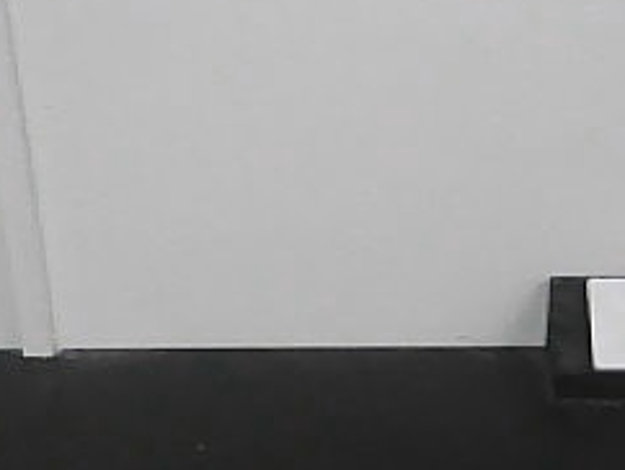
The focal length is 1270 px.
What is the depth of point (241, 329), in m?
1.097
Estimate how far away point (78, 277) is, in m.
1.071
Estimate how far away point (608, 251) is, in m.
1.071
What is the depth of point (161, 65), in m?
0.992
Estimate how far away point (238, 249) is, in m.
1.063
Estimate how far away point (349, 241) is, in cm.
106.4
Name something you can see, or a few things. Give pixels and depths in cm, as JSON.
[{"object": "black socket housing box", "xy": [608, 337], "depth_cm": 102.8}]
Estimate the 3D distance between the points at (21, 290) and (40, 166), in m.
0.114
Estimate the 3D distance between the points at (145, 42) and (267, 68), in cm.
9.5
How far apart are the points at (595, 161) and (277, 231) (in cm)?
27.0
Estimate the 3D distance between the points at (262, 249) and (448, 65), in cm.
22.2
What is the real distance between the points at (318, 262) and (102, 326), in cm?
19.7
